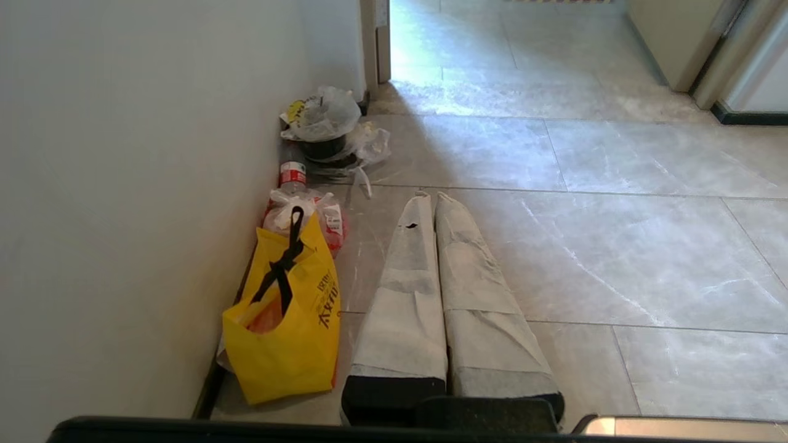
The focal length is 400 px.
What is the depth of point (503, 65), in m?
1.654
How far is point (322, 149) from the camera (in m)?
1.049
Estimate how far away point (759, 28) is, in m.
1.199
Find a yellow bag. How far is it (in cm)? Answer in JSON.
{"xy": [283, 359], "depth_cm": 60.0}
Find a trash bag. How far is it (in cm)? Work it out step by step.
Location: (324, 115)
Endpoints: (287, 114), (360, 114)
Span in pixels = 360 - 287 = 73 px
Actual span ≈ 19.5 cm
Depth = focal length × actual span / span in pixels = 400 × 19.5 / 73 = 106.8 cm
